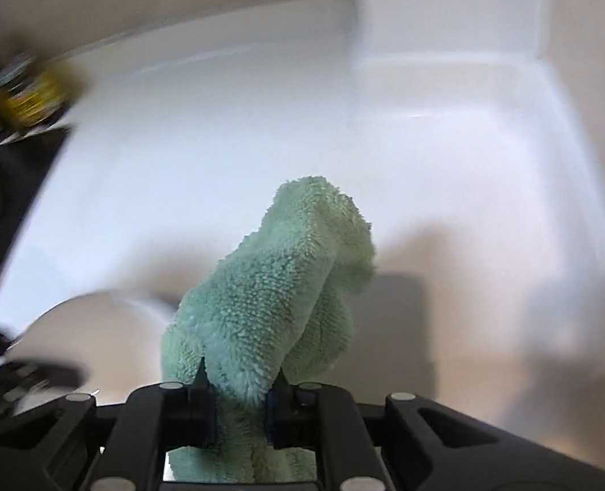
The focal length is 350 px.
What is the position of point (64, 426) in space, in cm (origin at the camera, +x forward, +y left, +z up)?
(6.2, 5.4, -4.2)

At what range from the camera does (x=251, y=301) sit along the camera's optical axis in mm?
109

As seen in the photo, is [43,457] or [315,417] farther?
[315,417]

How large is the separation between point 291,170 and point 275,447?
0.830ft

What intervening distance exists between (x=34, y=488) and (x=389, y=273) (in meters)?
0.236

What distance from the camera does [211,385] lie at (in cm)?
9.8

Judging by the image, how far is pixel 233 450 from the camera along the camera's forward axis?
9.3cm

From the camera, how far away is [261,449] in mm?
95

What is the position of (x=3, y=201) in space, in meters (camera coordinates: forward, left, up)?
(0.376, 0.415, 0.072)

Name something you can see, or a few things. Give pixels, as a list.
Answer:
- bowl (102, 330)

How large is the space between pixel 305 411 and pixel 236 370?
0.077 ft

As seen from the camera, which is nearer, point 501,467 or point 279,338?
point 501,467

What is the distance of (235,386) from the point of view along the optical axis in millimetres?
98

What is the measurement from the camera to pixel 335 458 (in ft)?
0.209

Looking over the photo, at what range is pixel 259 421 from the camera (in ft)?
0.315

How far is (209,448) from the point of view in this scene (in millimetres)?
93
